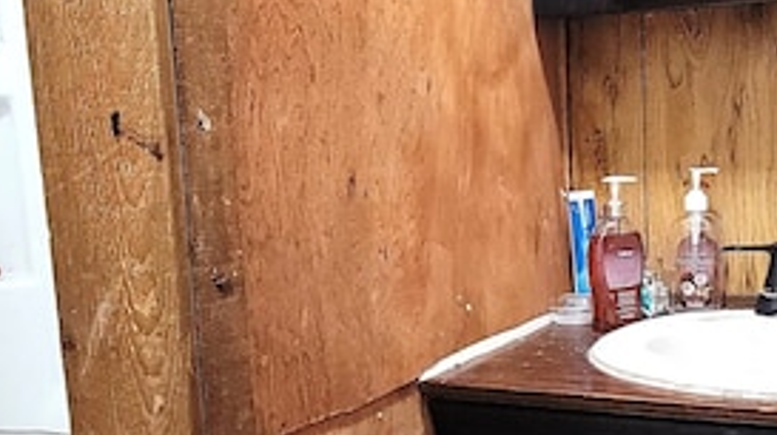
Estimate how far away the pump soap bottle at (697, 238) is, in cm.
158.0
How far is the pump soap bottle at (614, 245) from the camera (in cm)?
152.4
